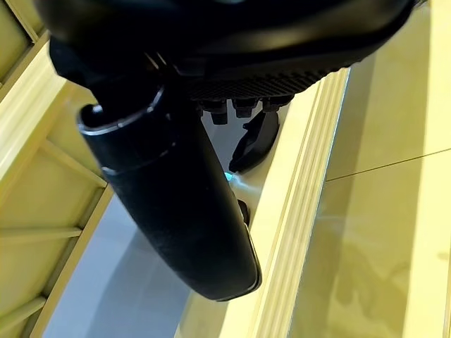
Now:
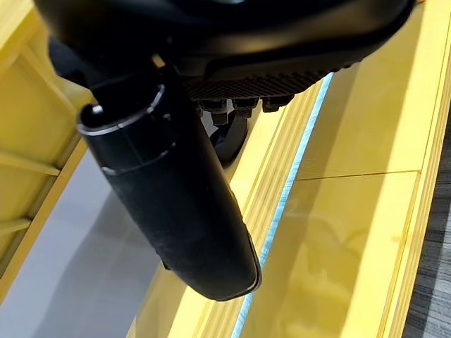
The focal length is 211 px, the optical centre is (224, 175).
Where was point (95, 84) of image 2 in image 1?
on the gripper
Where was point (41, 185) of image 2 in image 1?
[92, 195]
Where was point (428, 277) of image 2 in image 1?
out of view
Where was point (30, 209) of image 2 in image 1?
[81, 219]
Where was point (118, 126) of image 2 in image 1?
on the gripper
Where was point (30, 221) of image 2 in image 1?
[81, 230]
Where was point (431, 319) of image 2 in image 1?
out of view
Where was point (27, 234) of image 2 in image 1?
[79, 242]
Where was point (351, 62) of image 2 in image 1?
on the gripper
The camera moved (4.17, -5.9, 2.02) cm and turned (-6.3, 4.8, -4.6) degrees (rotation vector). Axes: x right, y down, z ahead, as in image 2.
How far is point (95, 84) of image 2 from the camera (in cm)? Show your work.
Match in image 1: it moves with the camera, so can't triangulate
Estimated depth ≈ 5.0 cm
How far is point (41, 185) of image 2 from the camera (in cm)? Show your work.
Match in image 1: (92, 195)
Lens distortion: small
Without the rotation = (92, 195) rotated by (6.3, -4.8, 4.6) degrees = (66, 160)
Parallax in x = 66 − 41 = 25 px
Pixels from centre = 66 − 224 = -158 px
Depth = (focal length × move right − pixels from centre × move ahead) ÷ parallax = (211 × 4.17 − (-158) × 2.02) ÷ 25 = (879.87 − (-319.16)) ÷ 25 = 1199.03 ÷ 25 = 48.0 cm
